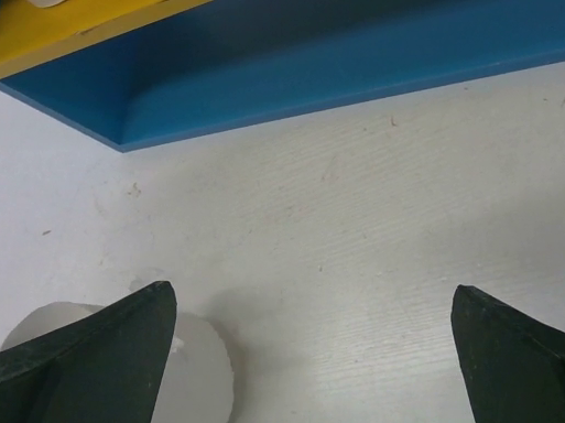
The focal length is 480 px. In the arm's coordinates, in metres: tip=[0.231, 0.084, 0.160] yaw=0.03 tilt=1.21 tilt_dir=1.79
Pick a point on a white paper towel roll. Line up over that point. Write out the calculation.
White paper towel roll: pixel (196, 387)
Where the gripper would land: (436, 332)
Gap right in the image ≈ -0.134 m
Gap up in the image ≈ -0.032 m
Image right, in the arm's axes = (cos(yaw), sin(yaw)) = (cos(0.03), sin(0.03)) = (1.000, 0.030)
Image up, in the arm's axes = (-sin(yaw), cos(yaw)) = (-0.030, 1.000)
Move = gap right × image right + gap up × image up = -0.134 × (1.000, 0.030) + (-0.032) × (-0.030, 1.000) = (-0.133, -0.036) m
New position = tip + move = (0.231, 0.084) + (-0.133, -0.036) = (0.098, 0.048) m
Length of the move = √((-0.133)² + (-0.036)²) = 0.138 m
Lined up to begin with (within 0.02 m)? 0.138 ≥ 0.02, so no
